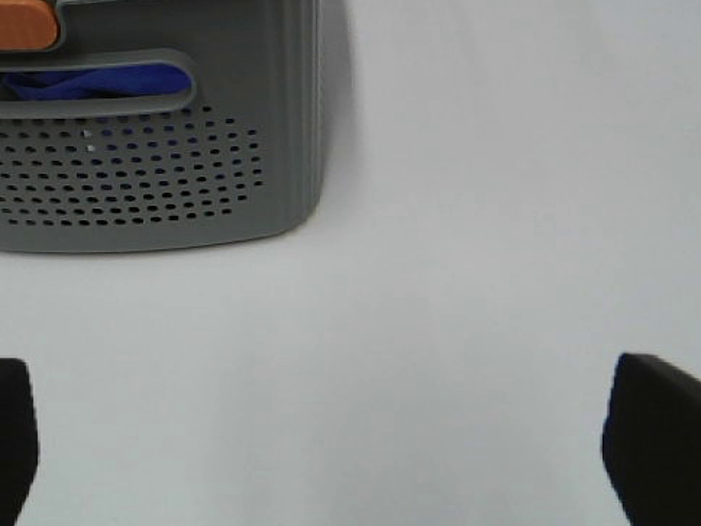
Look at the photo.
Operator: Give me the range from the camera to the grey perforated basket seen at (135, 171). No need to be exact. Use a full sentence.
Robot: From the look of it, the grey perforated basket seen at (135, 171) is 0.37 metres from the camera.
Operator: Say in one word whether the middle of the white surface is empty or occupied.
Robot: Empty
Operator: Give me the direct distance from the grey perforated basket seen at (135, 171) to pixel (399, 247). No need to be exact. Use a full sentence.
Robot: A straight line from the grey perforated basket seen at (135, 171) to pixel (399, 247) would be 0.17 metres long.
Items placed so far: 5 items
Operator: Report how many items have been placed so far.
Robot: 5 items have been placed so far.
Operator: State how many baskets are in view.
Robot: One basket
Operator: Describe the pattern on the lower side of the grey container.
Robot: Rows of small oval holes
